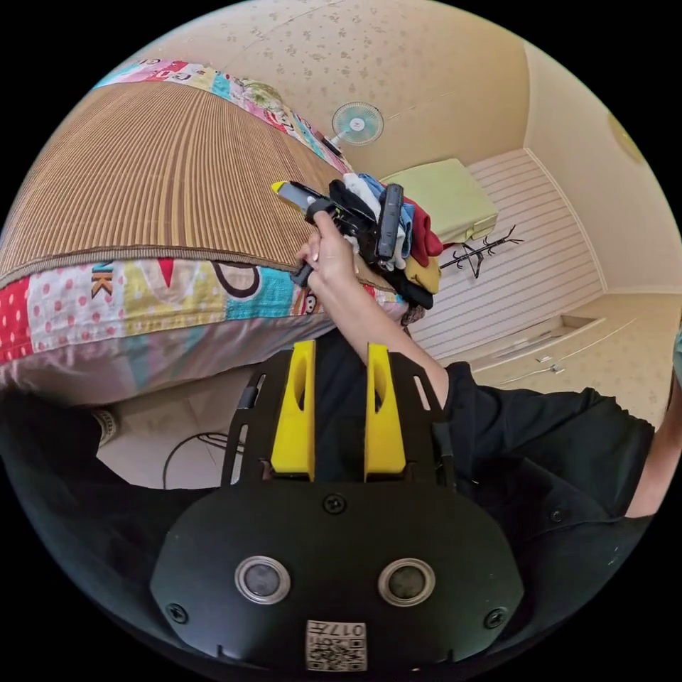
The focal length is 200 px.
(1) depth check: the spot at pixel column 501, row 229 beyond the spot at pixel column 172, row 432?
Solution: Yes
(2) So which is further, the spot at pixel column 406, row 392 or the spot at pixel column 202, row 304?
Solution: The spot at pixel column 202, row 304
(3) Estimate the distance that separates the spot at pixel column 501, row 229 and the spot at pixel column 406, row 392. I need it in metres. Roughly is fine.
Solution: 2.77 m
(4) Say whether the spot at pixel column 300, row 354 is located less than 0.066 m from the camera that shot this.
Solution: No
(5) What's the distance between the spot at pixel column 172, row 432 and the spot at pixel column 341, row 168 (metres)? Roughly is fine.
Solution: 1.59 m
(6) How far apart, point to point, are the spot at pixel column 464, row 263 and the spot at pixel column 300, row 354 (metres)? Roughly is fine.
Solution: 2.57 m
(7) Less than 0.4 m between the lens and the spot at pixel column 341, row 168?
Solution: No
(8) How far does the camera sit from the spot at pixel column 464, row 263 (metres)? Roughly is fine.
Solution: 1.98 m
